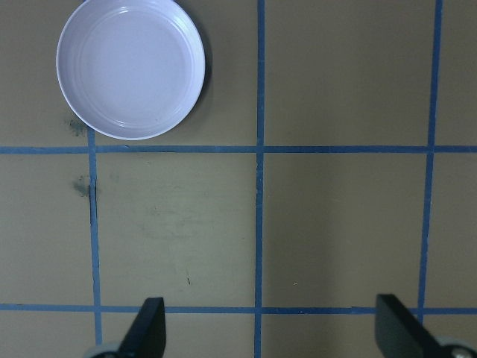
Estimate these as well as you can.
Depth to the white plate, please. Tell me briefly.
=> Roughly 47.9 centimetres from the viewpoint.
